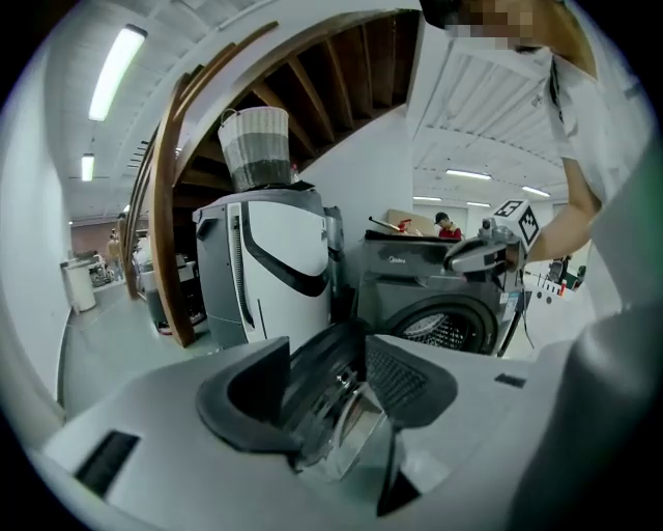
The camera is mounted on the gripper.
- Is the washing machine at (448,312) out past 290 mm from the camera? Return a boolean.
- true
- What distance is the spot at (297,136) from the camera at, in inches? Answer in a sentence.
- The distance between the lens and the spot at (297,136) is 46.8 in.
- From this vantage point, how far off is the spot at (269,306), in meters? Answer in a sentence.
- Relative to the camera, the spot at (269,306) sits at a depth of 0.645 m.
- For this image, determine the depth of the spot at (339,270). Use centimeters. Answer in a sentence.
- In camera coordinates, the spot at (339,270) has a depth of 145.9 cm.
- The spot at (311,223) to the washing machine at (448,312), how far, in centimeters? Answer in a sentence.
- distance from the spot at (311,223) to the washing machine at (448,312) is roughly 62.9 cm
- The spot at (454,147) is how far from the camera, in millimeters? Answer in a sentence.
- The distance from the camera to the spot at (454,147) is 2144 mm.
